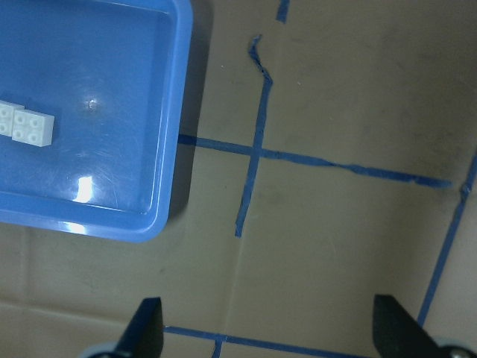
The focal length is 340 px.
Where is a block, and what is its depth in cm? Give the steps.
Position in the image: (32, 126)
Edge pixels: (29, 143), (36, 112)
Span in the image = sqrt((36 - 29)^2 + (143 - 112)^2) = 32 px
Physical span: about 3.4 cm
Depth = focal length * physical span / span in the image = 340 * 3.4 / 32 = 36.1 cm
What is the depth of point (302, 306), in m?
0.419
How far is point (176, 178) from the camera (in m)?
0.384
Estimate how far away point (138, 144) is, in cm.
37.6
